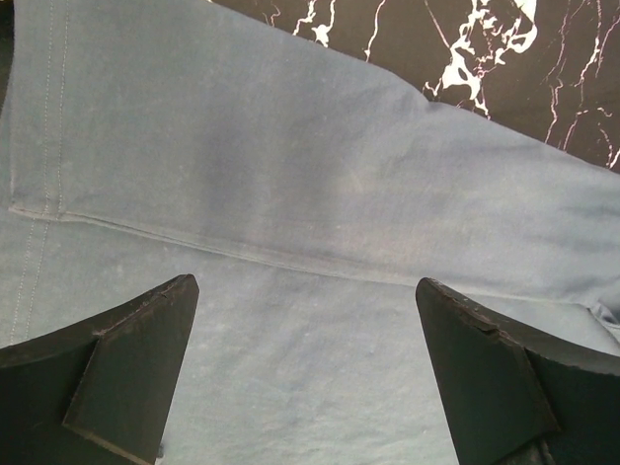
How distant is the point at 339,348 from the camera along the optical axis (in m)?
0.258

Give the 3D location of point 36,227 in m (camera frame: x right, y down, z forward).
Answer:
(-0.145, -0.003, 0.203)

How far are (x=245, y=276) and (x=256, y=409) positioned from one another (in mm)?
92

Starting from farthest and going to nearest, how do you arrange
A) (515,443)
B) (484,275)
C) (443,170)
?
(484,275) → (443,170) → (515,443)

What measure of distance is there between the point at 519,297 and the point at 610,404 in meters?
0.258

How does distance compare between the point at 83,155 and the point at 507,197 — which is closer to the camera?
the point at 83,155

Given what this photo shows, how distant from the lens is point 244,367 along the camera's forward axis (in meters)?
0.245

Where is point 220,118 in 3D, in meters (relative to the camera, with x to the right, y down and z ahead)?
(-0.050, -0.063, 0.214)

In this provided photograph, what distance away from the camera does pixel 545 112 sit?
0.855ft

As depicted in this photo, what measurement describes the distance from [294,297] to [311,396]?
73mm

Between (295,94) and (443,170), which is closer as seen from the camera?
(295,94)

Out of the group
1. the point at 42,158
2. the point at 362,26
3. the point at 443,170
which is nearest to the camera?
the point at 42,158

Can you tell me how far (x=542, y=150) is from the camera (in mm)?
264

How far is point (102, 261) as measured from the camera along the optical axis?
0.213m

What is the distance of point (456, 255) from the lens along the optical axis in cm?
26.5

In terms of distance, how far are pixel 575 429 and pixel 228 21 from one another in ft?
0.728

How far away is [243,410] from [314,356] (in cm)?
5.8

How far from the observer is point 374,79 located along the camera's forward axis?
0.229 meters

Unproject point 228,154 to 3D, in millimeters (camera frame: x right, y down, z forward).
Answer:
(-46, -44, 218)

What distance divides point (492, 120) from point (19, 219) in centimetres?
28.4

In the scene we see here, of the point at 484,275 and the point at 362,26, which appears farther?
the point at 484,275

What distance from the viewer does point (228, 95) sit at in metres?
0.212

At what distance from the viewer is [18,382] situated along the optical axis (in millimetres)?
61
